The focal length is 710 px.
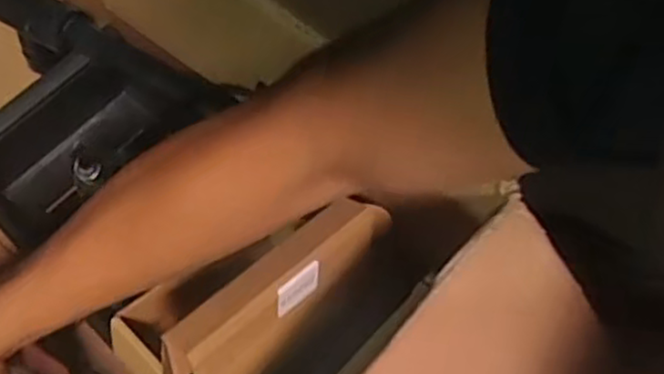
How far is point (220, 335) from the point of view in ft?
1.47

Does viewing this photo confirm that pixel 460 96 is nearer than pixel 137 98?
Yes

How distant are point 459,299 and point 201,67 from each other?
13.62 inches

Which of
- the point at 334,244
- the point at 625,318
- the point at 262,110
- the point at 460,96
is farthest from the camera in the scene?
the point at 625,318

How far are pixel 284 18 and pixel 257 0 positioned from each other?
0.072 ft

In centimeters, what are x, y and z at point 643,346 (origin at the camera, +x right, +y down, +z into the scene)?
(25.4, 13.0, 58.6)

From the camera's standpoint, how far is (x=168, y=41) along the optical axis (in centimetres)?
64.5

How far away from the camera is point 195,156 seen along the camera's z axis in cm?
32.5

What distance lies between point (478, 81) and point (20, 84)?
579 mm

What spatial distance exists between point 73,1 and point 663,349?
2.094ft

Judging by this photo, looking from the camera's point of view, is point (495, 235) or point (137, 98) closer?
point (495, 235)

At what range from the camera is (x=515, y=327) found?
0.44 m

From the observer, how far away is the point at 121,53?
0.66m

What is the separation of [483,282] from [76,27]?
0.44 m

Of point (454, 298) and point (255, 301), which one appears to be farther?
point (255, 301)

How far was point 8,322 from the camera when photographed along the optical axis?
1.251 ft

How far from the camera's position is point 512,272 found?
0.43 m

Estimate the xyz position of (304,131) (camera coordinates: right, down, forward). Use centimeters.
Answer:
(-1.2, -2.3, 30.4)

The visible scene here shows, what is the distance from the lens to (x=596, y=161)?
1.721 ft

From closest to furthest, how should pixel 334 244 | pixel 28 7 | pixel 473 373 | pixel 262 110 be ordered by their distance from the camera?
pixel 262 110
pixel 473 373
pixel 334 244
pixel 28 7

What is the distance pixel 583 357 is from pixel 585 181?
0.13 metres

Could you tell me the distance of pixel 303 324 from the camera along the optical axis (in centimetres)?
53.4

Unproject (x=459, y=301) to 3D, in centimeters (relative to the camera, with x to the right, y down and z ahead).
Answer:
(7.3, 6.5, 40.8)
